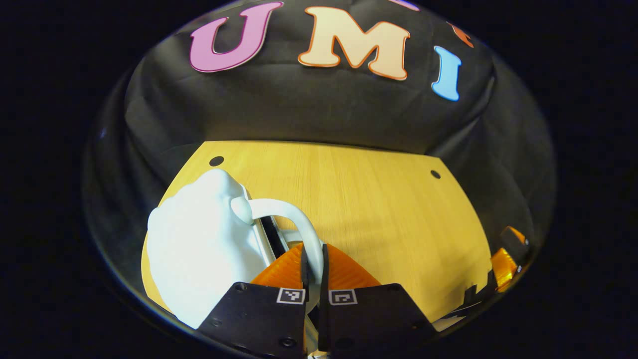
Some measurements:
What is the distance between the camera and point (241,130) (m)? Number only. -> 0.487
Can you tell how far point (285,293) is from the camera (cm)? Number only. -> 6.2
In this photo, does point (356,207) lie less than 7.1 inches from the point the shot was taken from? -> no
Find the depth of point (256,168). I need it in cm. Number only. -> 45.1
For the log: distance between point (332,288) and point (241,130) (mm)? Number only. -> 569
